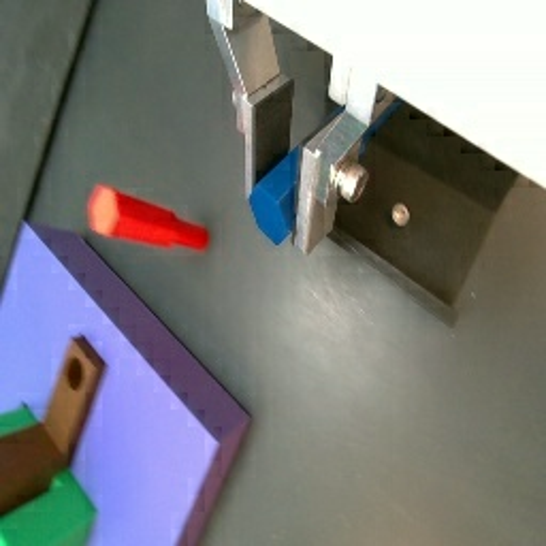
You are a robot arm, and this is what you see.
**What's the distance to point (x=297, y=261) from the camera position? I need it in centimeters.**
About 25.3cm.

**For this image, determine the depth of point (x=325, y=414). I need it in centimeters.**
Its depth is about 24.1cm.

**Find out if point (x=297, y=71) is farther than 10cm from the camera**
Yes

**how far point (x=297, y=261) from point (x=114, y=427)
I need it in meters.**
My estimate is 0.165m.

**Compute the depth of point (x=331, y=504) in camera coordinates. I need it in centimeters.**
It's roughly 23.7cm from the lens.

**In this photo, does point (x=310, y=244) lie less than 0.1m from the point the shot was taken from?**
No

